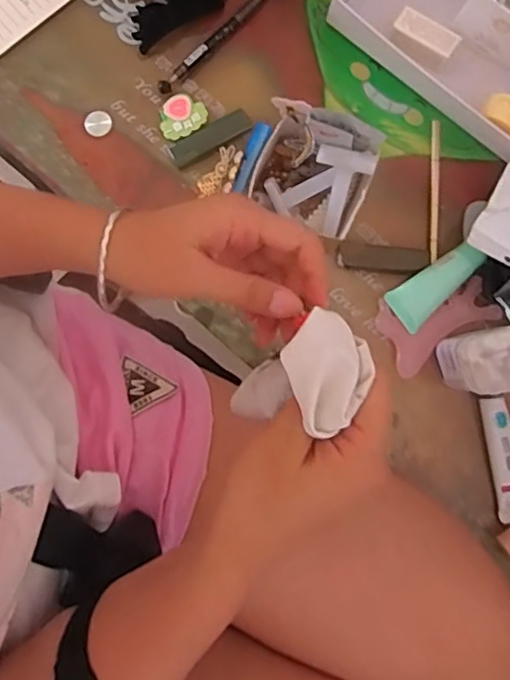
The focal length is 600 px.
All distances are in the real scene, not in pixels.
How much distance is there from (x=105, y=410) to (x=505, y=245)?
33.7 centimetres

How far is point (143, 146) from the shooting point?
523 millimetres

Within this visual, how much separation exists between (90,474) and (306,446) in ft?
0.520

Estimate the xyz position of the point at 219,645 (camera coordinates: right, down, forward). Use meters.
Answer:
(-0.027, 0.193, 0.459)

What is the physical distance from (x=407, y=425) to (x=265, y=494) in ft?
0.800

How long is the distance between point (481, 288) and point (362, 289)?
99mm

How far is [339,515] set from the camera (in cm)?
32.1

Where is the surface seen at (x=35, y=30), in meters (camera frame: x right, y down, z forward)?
(-0.211, -0.297, 0.507)

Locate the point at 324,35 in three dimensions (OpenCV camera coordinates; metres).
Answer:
(0.067, -0.295, 0.529)

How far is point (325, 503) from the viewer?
31.4 cm

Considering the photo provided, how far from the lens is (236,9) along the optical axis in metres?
0.513

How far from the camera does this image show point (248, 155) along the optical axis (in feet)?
1.690

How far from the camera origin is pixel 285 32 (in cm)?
52.6

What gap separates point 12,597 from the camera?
0.365m

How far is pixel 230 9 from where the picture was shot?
512 millimetres

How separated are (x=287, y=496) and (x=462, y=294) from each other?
0.294 m

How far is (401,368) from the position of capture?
523 millimetres
